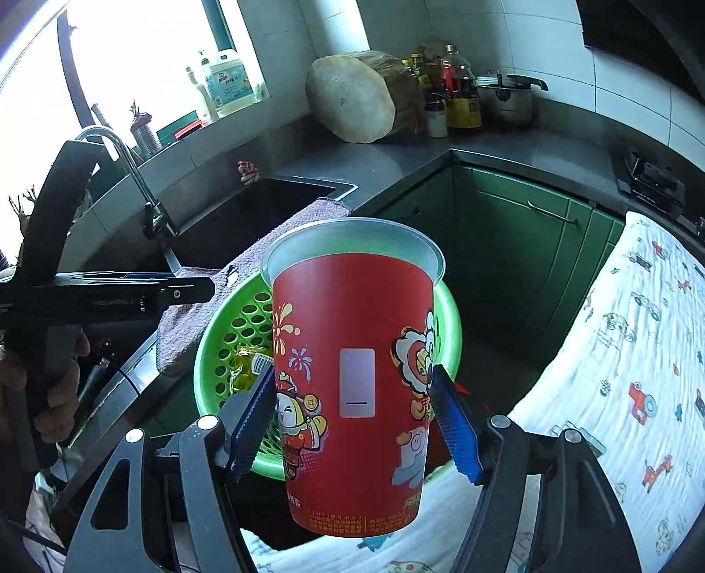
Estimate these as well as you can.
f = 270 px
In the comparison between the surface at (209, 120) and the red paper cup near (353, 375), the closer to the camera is the red paper cup near (353, 375).
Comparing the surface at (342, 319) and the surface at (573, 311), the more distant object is the surface at (573, 311).
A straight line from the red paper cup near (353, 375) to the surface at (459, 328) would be 157 millimetres long.
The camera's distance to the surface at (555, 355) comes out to 727 millimetres.
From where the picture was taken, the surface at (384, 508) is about 77 millimetres away.
